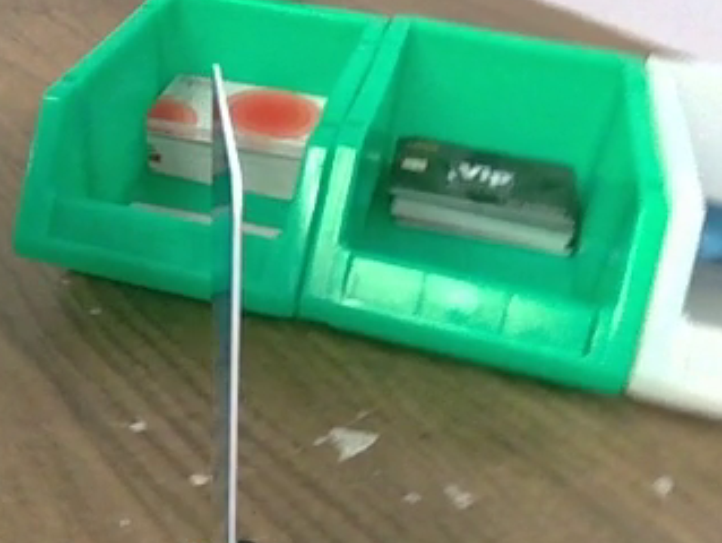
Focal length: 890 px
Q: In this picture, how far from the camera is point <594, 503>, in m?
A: 0.322 m.
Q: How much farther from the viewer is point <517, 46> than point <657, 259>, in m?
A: 0.109 m.
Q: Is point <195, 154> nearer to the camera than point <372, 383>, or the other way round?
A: Point <372, 383>.
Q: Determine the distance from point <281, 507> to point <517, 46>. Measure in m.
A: 0.257 m.
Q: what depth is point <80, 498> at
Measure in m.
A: 0.286 m.
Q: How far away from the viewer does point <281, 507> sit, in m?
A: 0.298 m.
